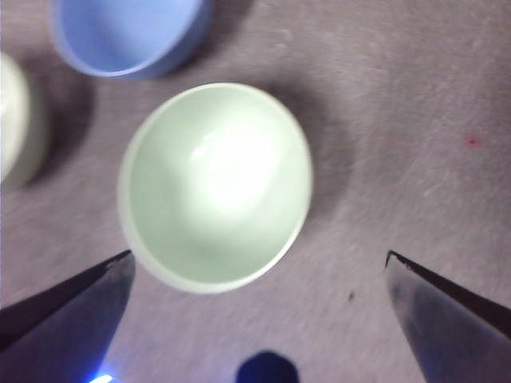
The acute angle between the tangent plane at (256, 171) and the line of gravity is 79°.
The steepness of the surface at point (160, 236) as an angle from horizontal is 63°.
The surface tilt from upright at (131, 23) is 77°.
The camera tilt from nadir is 18°.
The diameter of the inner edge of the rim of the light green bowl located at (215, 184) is 13.1 centimetres.
